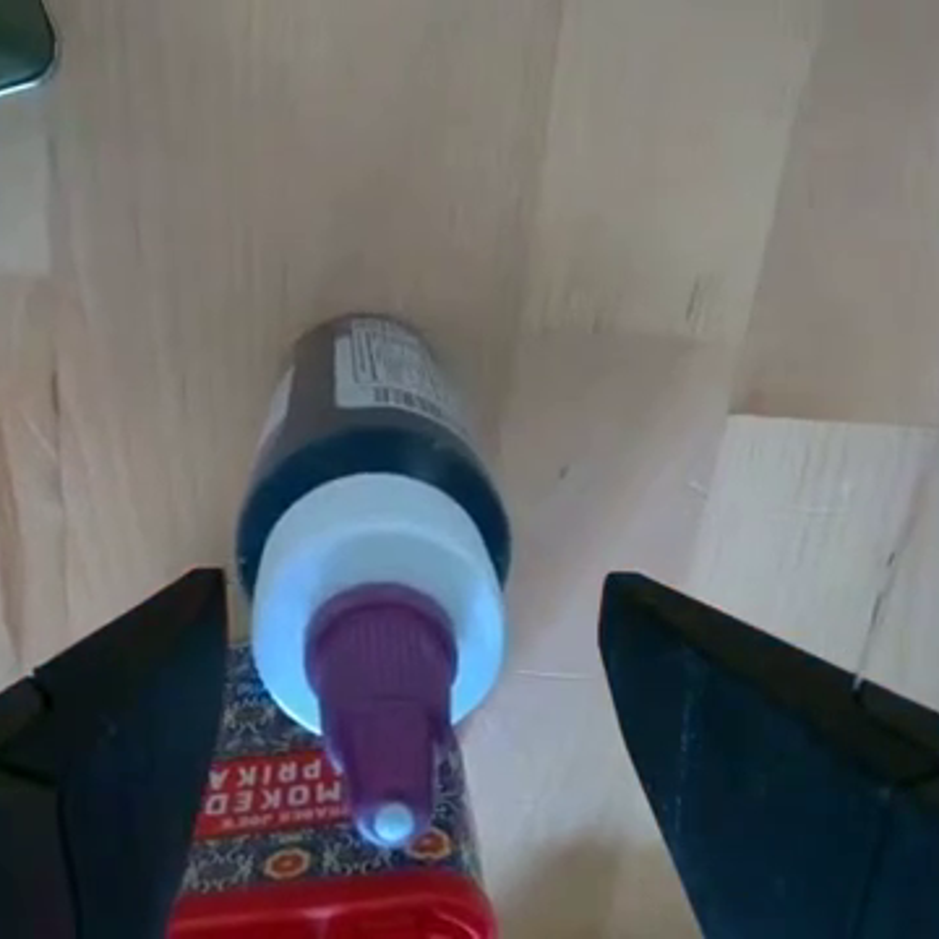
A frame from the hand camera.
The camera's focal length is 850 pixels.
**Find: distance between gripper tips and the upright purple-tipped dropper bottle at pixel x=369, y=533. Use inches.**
1.1 inches.

